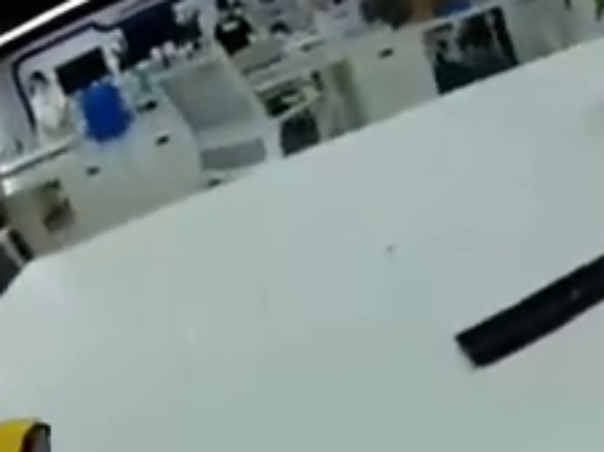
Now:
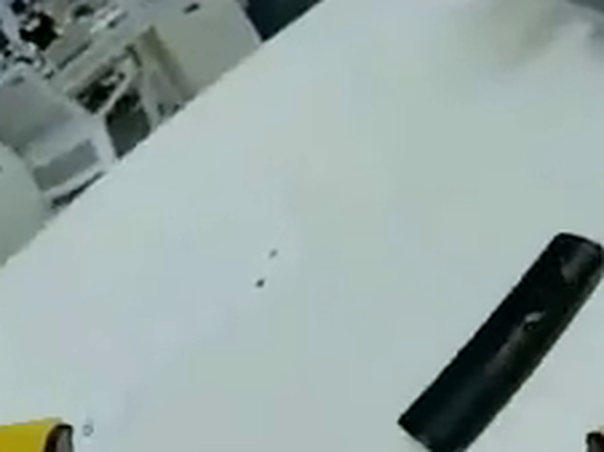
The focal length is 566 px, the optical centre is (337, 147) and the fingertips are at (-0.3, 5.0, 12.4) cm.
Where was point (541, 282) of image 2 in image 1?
[585, 275]
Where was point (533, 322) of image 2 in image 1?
[570, 298]
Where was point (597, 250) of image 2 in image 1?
out of view
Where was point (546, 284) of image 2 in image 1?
[588, 277]
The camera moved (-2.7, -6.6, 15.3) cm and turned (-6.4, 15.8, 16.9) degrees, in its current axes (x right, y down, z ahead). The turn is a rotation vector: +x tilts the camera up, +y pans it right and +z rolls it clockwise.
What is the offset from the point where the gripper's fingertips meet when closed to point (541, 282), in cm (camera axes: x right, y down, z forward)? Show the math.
Same point in image 1: (585, 275)
Lens distortion: significant, but it mostly cancels in the depth
Corrected for the turn = (585, 275) rotated by (6.4, -15.8, -16.9) degrees = (430, 154)
Disparity in y = 154 − 282 = -128 px
Pixels from centre = 154 − 147 = 7 px
Depth = (focal length × move down − pixels from centre × move ahead) / disparity = (566 × (-6.6) − 7 × 15.3) / (-128) = (-3735.6 − 107.1) / (-128) = -3842.7 / (-128) = 30.0 cm
Right of the camera ≈ 11.6 cm
Down from the camera ≈ 7.7 cm
Offset = (right, down, depth) − fingertips = (11.6, 7.7, 30.0) − (-0.3, 5.0, 12.4) = (11.9, 2.7, 17.6) cm
Would closing now pinch that exact spot? no
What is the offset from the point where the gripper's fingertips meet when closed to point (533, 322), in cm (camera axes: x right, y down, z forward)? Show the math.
Same point in image 1: (570, 298)
Lens distortion: significant, but it mostly cancels in the depth
Corrected for the turn = (570, 298) rotated by (6.4, -15.8, -16.9) degrees = (423, 178)
Disparity in y = 178 − 322 = -144 px
Pixels from centre = 178 − 147 = 31 px
Depth = (focal length × move down − pixels from centre × move ahead) / disparity = (566 × (-6.6) − 31 × 15.3) / (-144) = (-3735.6 − 474.3) / (-144) = -4209.9 / (-144) = 29.2 cm
Right of the camera ≈ 10.9 cm
Down from the camera ≈ 9.8 cm
Offset = (right, down, depth) − fingertips = (10.9, 9.8, 29.2) − (-0.3, 5.0, 12.4) = (11.2, 4.8, 16.8) cm
Would closing now pinch that exact spot? no
